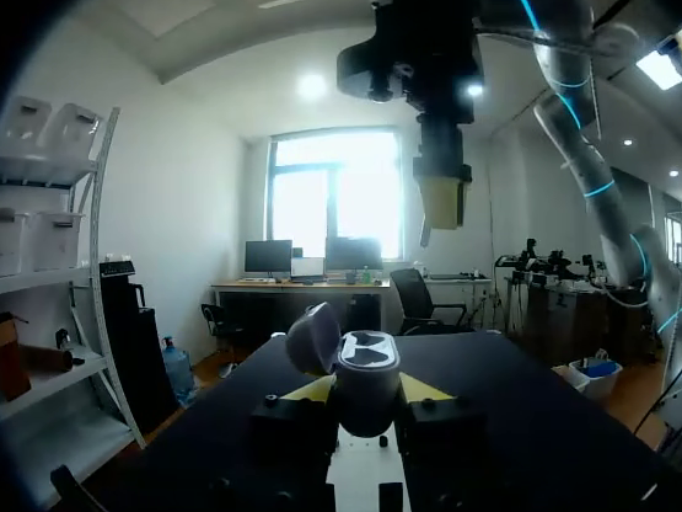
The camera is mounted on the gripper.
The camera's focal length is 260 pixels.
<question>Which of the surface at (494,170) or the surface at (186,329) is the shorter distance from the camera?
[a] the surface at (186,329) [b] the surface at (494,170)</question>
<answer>a</answer>
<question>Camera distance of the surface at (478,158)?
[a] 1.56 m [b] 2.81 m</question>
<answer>b</answer>
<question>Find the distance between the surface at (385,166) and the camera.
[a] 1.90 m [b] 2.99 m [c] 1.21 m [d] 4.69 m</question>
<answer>b</answer>
